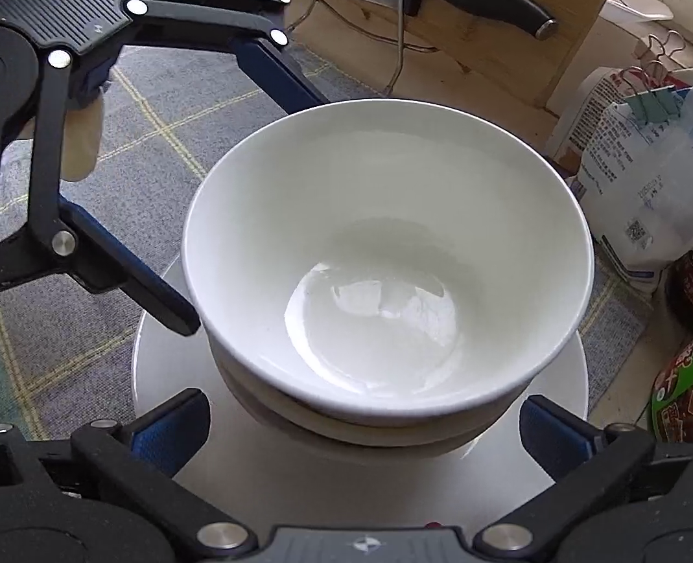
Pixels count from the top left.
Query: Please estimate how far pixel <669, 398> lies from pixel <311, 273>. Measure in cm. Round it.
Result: 19 cm
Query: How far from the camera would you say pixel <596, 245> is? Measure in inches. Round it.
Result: 11 in
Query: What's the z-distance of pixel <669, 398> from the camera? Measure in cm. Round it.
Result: 20 cm
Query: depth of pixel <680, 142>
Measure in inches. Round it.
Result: 9 in
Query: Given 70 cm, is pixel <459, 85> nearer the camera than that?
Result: Yes
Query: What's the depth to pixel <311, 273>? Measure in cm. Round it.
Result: 14 cm
